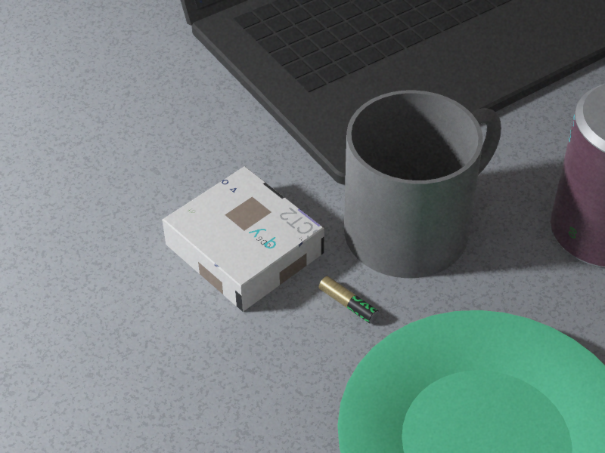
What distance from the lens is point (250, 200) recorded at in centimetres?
77.9

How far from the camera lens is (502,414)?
2.262 feet

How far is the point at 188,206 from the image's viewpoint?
77.5cm

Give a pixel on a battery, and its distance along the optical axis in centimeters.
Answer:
(349,300), 74.2 centimeters

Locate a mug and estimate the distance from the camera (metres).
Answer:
[408,210], 0.717 metres

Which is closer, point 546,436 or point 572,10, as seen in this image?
point 546,436

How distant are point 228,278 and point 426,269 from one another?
13.4 centimetres

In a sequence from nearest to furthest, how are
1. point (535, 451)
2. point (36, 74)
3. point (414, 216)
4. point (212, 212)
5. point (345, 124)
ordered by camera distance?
point (535, 451) → point (414, 216) → point (212, 212) → point (345, 124) → point (36, 74)

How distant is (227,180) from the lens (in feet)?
2.60

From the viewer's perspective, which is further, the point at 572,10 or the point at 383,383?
the point at 572,10

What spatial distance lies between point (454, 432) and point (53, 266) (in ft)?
0.97

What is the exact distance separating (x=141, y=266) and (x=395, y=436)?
8.54 inches

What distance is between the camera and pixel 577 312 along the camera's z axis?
0.75 m

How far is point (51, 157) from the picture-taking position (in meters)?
0.85

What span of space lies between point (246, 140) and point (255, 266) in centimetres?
15.1

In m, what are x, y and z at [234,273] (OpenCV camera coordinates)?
(-0.044, 0.031, 0.735)

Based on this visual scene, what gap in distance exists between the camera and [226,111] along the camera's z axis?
0.88 metres

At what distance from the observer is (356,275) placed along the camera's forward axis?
0.77m

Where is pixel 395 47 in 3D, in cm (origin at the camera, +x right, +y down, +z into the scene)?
(7.4, -14.4, 91.0)
